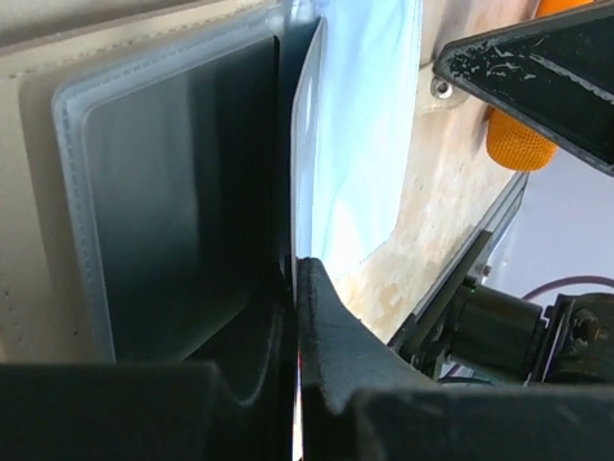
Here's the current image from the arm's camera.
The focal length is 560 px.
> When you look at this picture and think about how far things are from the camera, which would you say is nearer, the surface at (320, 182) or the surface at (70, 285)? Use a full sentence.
Between the surface at (320, 182) and the surface at (70, 285), the one closer to the camera is the surface at (70, 285).
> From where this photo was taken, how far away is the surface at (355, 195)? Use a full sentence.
The range from the camera to the surface at (355, 195) is 7.2in.
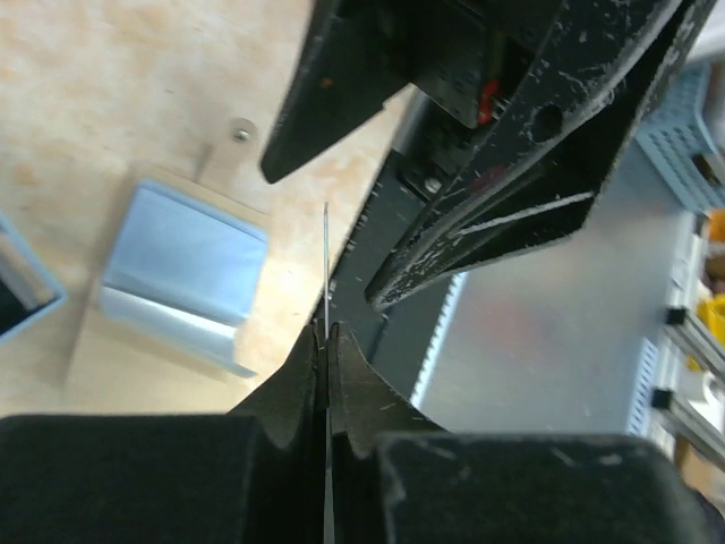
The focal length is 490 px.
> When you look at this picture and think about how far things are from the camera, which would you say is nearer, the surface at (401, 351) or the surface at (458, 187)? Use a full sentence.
Between the surface at (401, 351) and the surface at (458, 187), the one closer to the camera is the surface at (458, 187).
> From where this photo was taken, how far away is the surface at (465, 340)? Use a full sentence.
The range from the camera to the surface at (465, 340) is 18.8in.
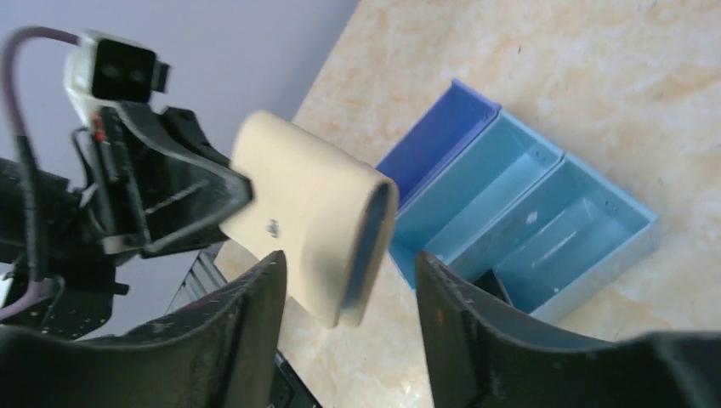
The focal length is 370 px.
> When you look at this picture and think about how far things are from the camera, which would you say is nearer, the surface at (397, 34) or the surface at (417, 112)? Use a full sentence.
Between the surface at (397, 34) and the surface at (417, 112), the one closer to the camera is the surface at (417, 112).
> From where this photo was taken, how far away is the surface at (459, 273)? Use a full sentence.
The range from the camera to the surface at (459, 273) is 13.0in.
